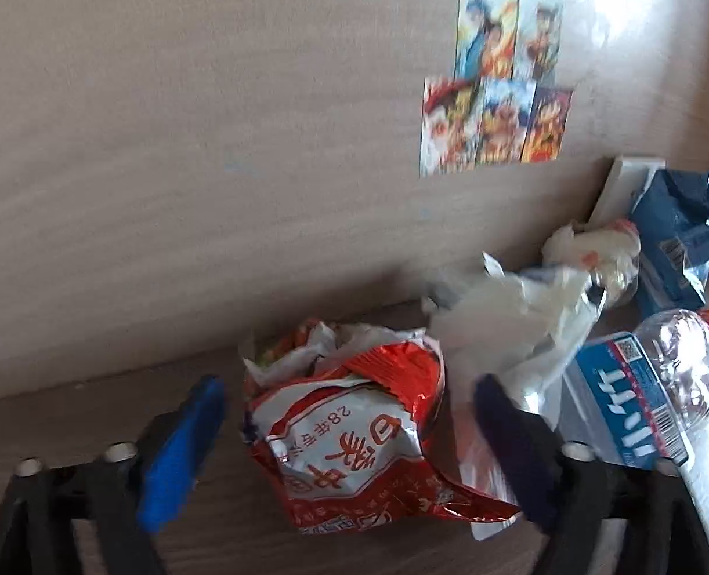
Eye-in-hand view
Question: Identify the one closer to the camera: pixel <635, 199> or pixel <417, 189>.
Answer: Pixel <417, 189>.

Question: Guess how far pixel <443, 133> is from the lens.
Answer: About 5.0 inches.

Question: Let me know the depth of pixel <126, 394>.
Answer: About 5.9 inches.

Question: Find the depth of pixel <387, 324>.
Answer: About 7.3 inches.

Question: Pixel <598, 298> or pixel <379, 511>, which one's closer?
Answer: Pixel <379, 511>.

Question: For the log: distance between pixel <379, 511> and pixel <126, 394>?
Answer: About 5.5 inches.

